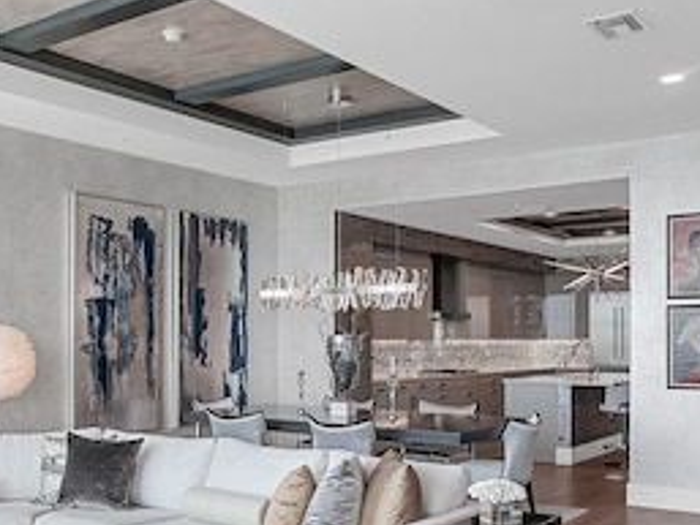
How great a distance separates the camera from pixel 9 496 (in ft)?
16.7

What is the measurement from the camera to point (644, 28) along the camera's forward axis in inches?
196

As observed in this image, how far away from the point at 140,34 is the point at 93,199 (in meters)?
2.01

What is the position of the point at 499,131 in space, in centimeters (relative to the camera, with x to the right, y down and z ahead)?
(112, -98, 738)

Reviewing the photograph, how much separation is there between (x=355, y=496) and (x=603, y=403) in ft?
25.3

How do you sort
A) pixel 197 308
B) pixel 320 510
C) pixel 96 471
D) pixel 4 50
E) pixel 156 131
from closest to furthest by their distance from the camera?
pixel 320 510 → pixel 96 471 → pixel 4 50 → pixel 156 131 → pixel 197 308

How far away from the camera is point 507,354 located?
13.9 meters

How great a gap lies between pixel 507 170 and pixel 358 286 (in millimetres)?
1782

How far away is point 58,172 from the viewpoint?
7.27 m

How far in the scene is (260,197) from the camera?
375 inches

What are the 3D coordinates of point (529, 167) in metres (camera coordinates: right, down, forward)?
(1.53, -0.81, 8.39)

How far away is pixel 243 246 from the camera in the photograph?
9.25 m

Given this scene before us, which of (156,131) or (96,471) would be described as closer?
(96,471)

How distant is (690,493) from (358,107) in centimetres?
404

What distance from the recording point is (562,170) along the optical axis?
8.21m

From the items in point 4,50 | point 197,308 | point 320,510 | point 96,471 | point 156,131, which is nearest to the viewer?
point 320,510

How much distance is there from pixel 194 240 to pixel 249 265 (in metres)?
0.86

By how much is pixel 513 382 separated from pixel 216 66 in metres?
5.63

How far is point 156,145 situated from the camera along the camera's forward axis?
24.8ft

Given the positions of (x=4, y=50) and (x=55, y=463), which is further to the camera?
(x=4, y=50)

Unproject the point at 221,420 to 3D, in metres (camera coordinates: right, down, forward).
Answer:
(-0.92, 1.12, 6.47)

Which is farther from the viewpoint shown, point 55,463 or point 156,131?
point 156,131

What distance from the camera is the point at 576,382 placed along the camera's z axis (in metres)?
10.4
